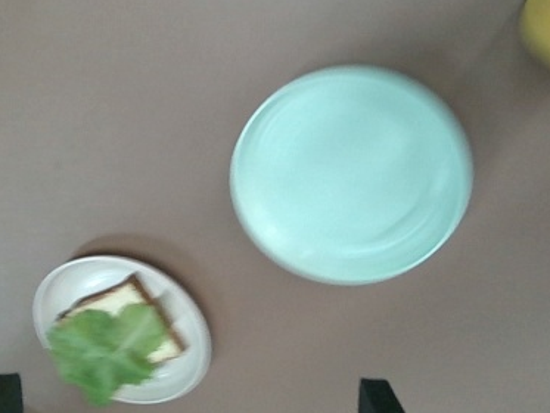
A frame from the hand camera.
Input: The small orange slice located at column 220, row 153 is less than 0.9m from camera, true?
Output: I don't see a small orange slice.
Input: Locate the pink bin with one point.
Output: No pink bin in view, so I can't say.
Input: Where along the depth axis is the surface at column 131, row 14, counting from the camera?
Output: Maybe 0.479m.
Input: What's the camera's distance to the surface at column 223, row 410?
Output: About 0.683m from the camera.
